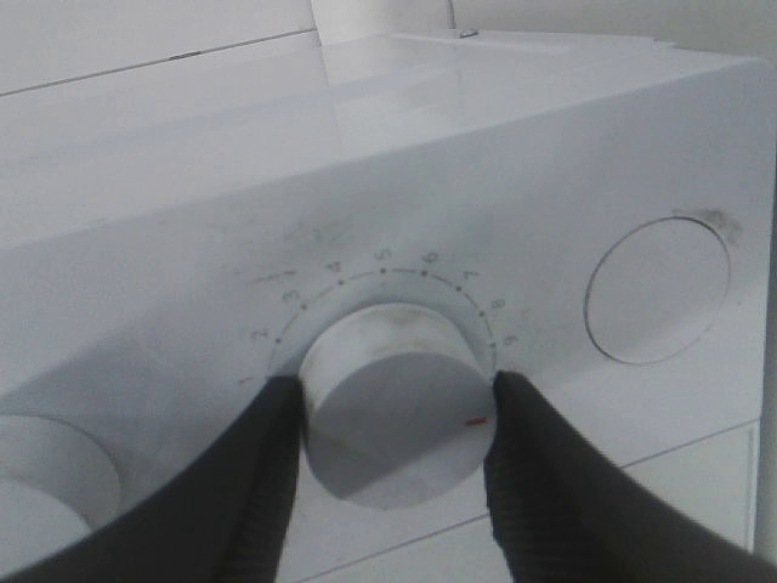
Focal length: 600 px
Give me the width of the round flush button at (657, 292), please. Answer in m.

roughly 0.035 metres

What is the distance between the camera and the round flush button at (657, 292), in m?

roughly 0.133 metres

